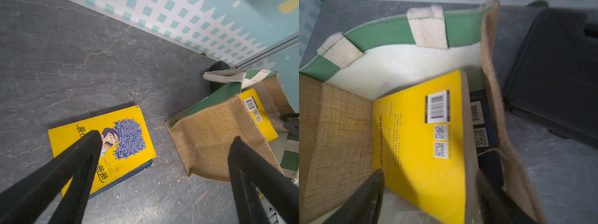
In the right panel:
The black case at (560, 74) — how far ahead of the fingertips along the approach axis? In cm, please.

15.4 cm.

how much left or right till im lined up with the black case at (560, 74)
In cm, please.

Right by 21.6 cm.

